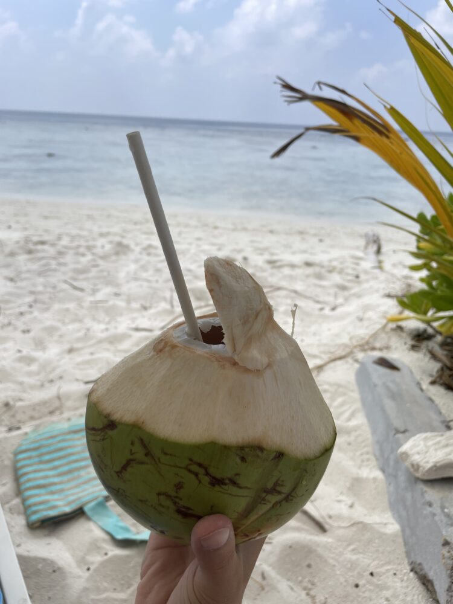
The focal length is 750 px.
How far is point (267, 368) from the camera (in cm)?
49.6
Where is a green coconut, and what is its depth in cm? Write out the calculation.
Pixel: (214, 420)
Edges: (146, 526), (274, 321)
Span in pixels = sqrt((274 - 146)^2 + (526 - 321)^2) = 242 px
Physical span: about 15.7 cm
Depth = focal length * physical span / span in pixels = 750 * 15.7 / 242 = 48.7 cm
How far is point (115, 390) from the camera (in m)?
0.500
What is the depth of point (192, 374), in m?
0.486
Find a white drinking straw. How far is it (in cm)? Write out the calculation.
Pixel: (162, 232)
Edges: (131, 132), (197, 339)
Span in pixels = sqrt((197 - 131)^2 + (339 - 132)^2) = 217 px
Physical span: about 14.2 cm
Depth = focal length * physical span / span in pixels = 750 * 14.2 / 217 = 49.1 cm
